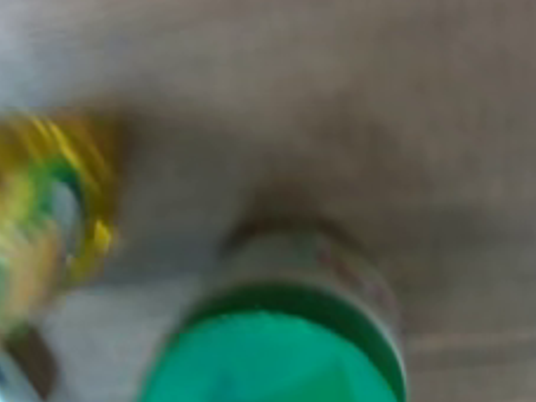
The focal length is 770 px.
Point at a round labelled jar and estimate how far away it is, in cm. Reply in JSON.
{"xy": [272, 398], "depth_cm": 17.4}
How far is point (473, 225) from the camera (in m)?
0.240
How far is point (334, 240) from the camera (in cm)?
24.7
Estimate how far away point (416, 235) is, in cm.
24.4
